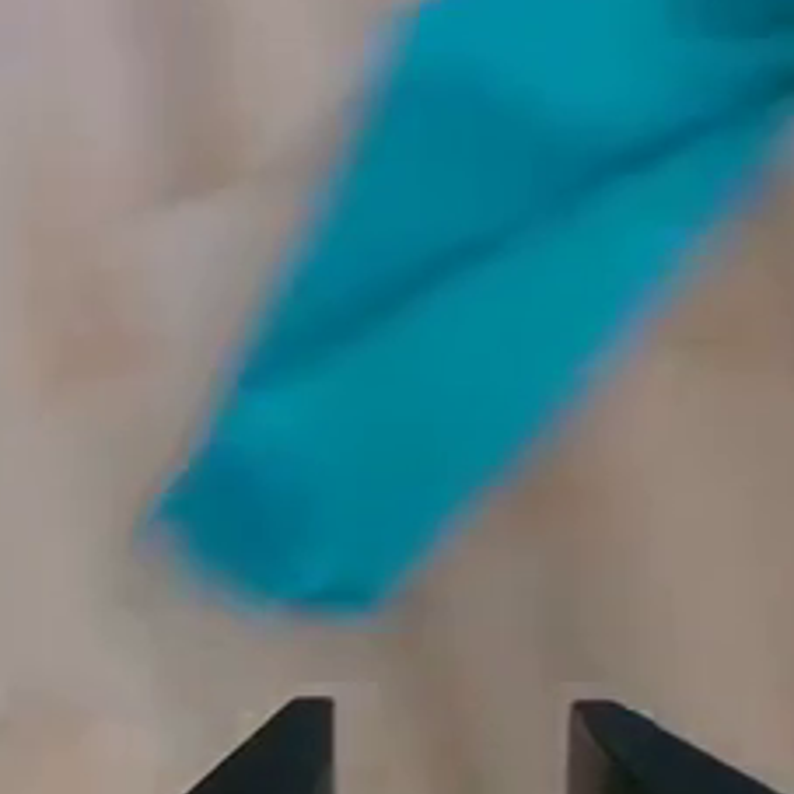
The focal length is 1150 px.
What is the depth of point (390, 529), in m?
0.331
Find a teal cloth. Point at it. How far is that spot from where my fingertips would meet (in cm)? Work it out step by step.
Where the fingertips would meet: pixel (483, 750), depth ≈ 10.9 cm
Teal cloth: pixel (599, 82), depth ≈ 36.0 cm
Ahead = object depth - fingertip depth = 36.0 - 10.9 = 25.1 cm
Right of the fingertips ≈ 6.2 cm
Down from the fingertips ≈ -16.8 cm
Straight-line distance = √(ahead² + right² + down²) = √(25.1² + 6.2² + (-16.8)²) = 30.8 cm
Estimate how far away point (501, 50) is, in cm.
35.4
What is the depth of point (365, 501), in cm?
32.9
